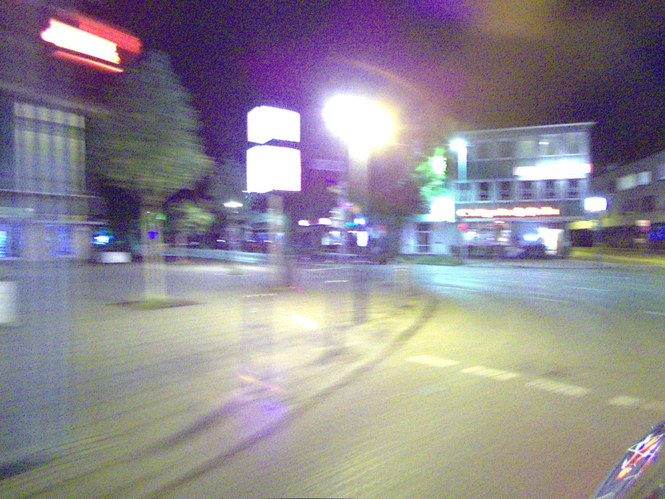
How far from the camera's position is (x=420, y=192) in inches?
1147

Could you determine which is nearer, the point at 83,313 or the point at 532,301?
the point at 83,313

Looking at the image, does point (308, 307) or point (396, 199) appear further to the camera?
point (396, 199)

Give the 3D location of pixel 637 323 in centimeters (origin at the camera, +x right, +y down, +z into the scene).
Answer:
(583, 136, 827)

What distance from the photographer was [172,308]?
823 centimetres

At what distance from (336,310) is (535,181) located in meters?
35.2

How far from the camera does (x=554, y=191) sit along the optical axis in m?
36.9

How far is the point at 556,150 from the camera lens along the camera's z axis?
33299 millimetres

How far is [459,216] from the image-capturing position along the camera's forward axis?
3468cm

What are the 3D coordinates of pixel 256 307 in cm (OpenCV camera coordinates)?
(-159, 116, 850)

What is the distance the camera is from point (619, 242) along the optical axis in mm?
63570

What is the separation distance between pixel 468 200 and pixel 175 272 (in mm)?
25098

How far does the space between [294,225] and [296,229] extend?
9.26 m

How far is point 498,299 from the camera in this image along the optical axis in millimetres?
11483

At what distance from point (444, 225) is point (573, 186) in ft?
33.5

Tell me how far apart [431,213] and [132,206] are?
26034mm

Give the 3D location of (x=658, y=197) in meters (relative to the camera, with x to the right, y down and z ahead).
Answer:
(36.50, -5.66, 48.37)

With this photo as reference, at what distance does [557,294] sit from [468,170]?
23.5 m

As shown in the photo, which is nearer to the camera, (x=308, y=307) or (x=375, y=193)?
(x=308, y=307)

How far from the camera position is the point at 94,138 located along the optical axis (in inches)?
331

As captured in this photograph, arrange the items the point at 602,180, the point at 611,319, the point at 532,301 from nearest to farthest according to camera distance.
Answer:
the point at 611,319 → the point at 532,301 → the point at 602,180

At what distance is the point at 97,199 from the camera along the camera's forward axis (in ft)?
94.8

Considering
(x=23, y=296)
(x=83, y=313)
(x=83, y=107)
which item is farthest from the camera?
(x=23, y=296)
